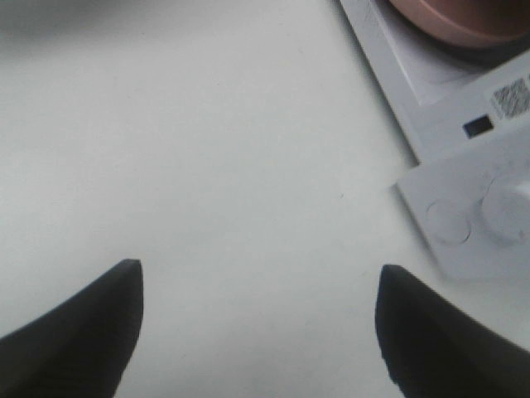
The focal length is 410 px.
State the distance between the gripper fingertips and the pink plate at (x=464, y=16).
(1) 4.1 cm
(2) 34.8 cm
(3) 8.4 cm
(4) 17.1 cm
-> 2
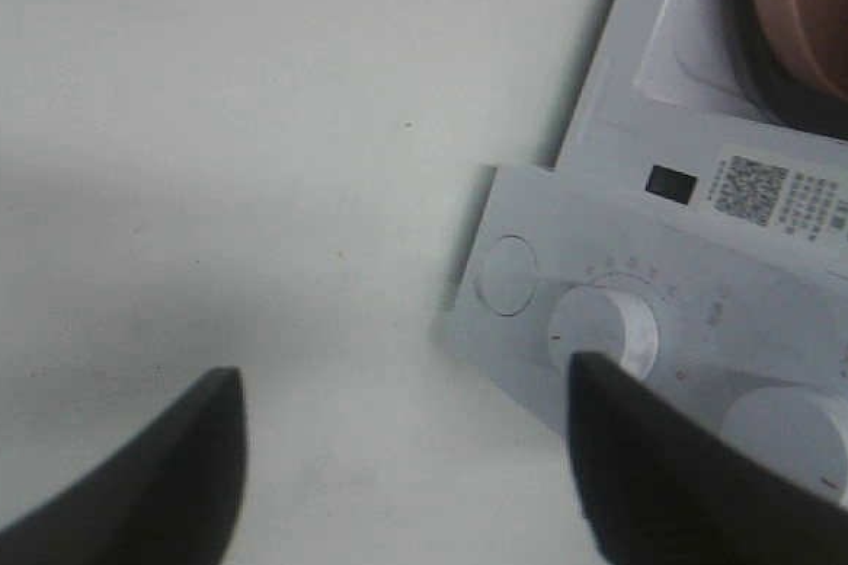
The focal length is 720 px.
State the distance between the gripper fingertips and the round push button.
(1) 6.6 cm
(2) 20.4 cm
(3) 36.1 cm
(4) 11.6 cm
-> 2
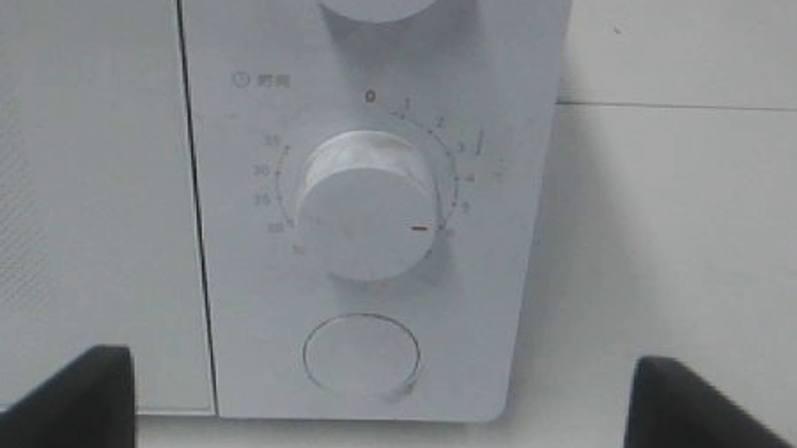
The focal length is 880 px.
State the distance between the gripper fingertips and the round door button.
(1) 57.6 cm
(2) 29.6 cm
(3) 15.2 cm
-> 3
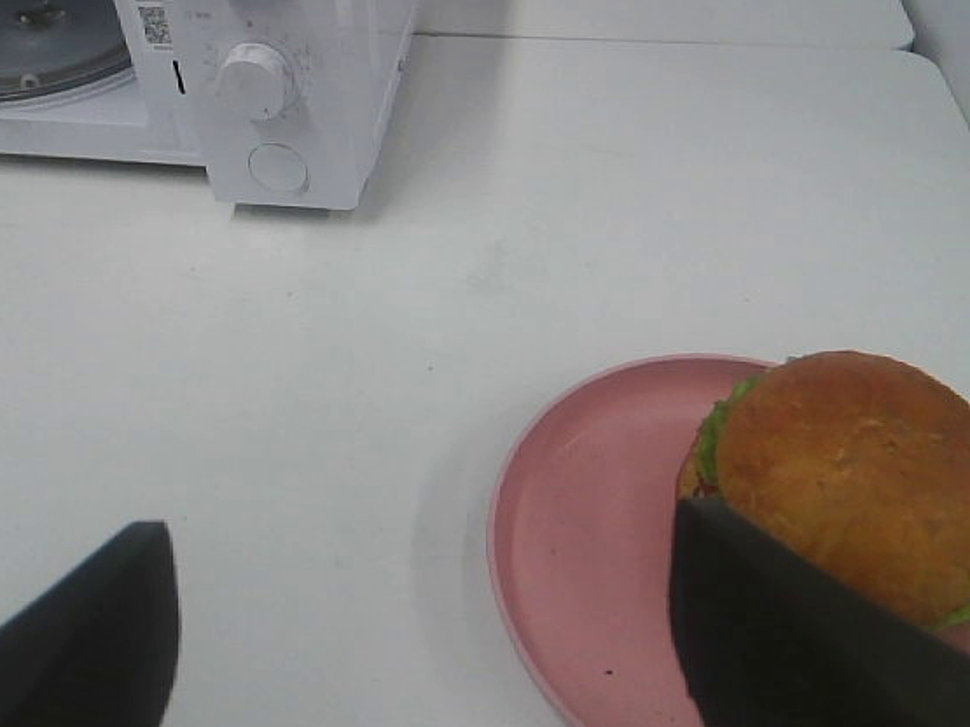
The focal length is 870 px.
State the distance between the gripper fingertips and the pink plate at (x=584, y=565).
(1) 50.9 cm
(2) 8.5 cm
(3) 15.4 cm
(4) 28.0 cm
-> 4
